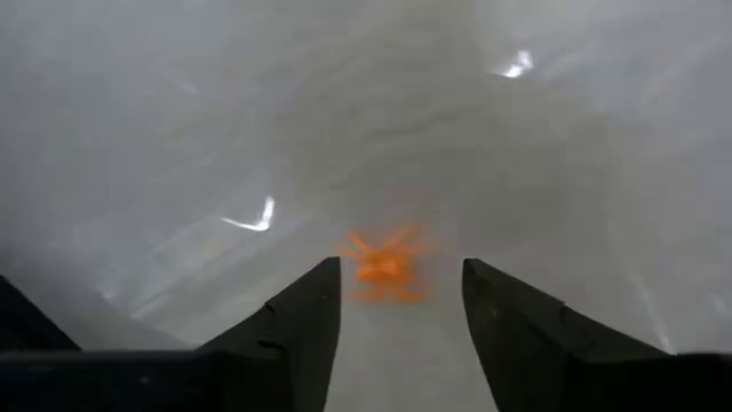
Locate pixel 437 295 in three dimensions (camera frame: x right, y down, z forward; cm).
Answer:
(2.4, 3.0, 12.9)

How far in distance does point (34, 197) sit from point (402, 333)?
0.474 feet

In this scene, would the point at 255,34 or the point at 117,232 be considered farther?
the point at 117,232

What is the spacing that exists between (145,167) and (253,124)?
0.04 metres

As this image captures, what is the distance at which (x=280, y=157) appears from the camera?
0.12 m

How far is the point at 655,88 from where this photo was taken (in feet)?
0.32

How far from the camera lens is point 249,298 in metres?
0.14

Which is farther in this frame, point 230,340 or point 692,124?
point 692,124

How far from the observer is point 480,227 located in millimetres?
117

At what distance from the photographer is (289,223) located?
0.12 m

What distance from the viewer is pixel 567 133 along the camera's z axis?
103 millimetres

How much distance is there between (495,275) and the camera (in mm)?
92

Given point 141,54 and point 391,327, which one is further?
point 391,327

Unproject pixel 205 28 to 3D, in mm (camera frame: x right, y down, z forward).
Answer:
(-47, -52, 105)

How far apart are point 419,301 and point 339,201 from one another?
0.05 m

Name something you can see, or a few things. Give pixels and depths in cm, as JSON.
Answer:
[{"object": "orange spider", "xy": [383, 266], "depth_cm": 12.7}]

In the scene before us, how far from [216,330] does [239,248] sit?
0.136ft

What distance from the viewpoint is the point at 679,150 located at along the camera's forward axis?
10.1 centimetres
